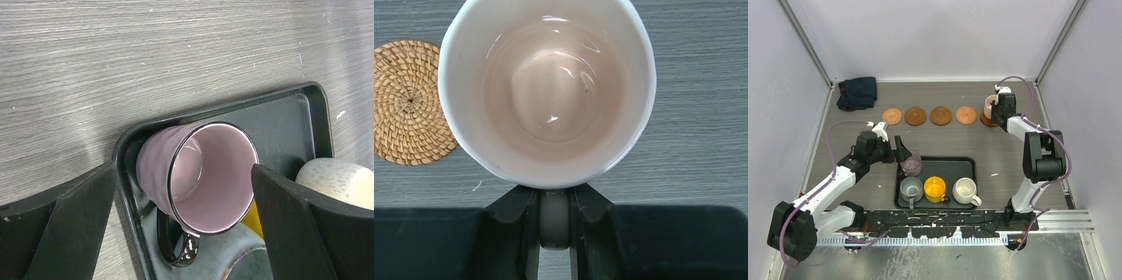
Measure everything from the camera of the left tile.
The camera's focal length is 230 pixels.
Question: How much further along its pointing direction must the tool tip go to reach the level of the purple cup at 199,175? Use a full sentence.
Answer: Projected onto the approach axis, the distance from the fingertips to the purple cup at 199,175 comes to 54 millimetres.

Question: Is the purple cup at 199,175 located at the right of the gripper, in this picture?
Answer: Yep.

